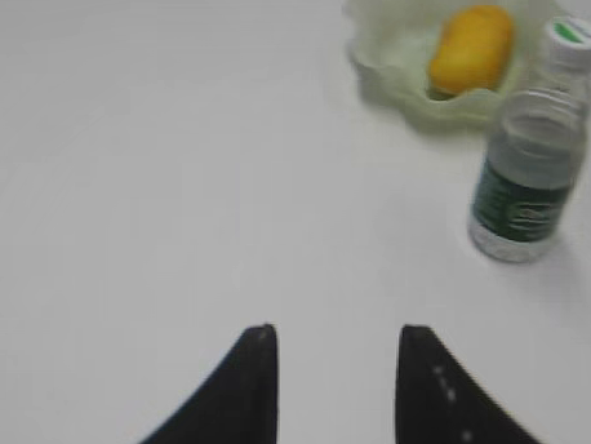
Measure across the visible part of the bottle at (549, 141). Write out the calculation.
Real size ≈ 5.3 cm
Endpoints: (494, 128), (583, 150)
Size in the image = sqrt((583 - 494)^2 + (150 - 128)^2) = 92 px
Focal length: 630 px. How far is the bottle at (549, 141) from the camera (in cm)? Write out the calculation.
Depth = focal length * real size / size in the image = 630 * 5.3 / 92 = 36.3 cm
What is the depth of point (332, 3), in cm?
68.1
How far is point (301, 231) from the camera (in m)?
0.460
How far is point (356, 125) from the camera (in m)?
0.545
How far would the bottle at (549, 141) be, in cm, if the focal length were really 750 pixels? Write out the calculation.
Depth = focal length * real size / size in the image = 750 * 5.3 / 92 = 43.2 cm
